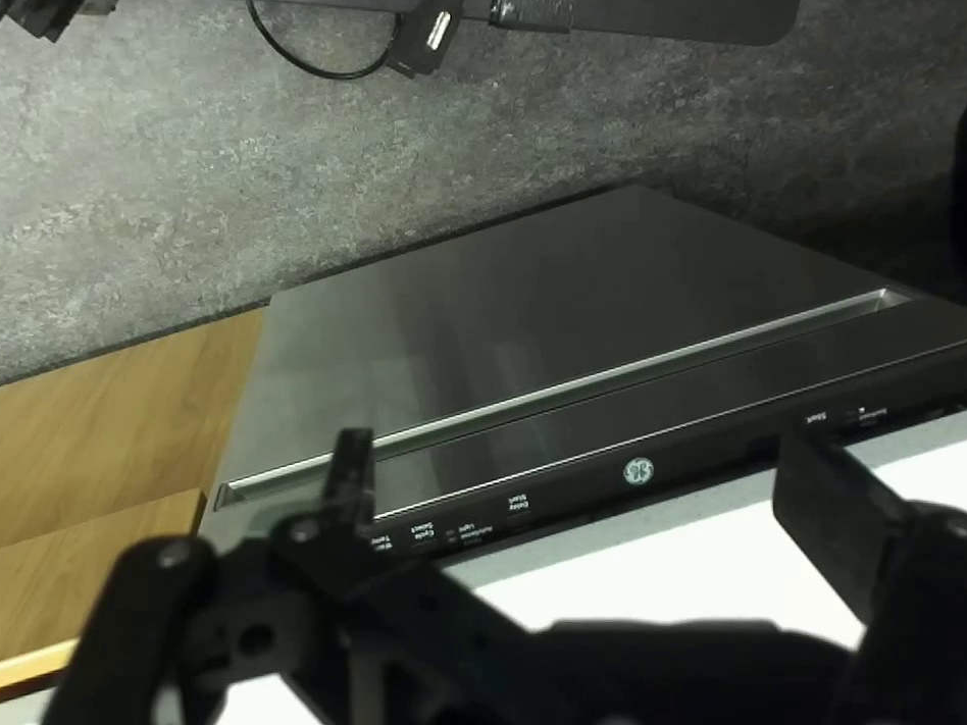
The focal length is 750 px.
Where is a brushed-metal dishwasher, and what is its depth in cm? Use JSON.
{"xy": [547, 306], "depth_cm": 75.6}
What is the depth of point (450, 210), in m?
1.249
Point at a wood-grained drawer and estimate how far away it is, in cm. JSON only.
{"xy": [17, 598], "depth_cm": 54.4}
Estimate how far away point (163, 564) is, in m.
0.105
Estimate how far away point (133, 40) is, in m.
1.103
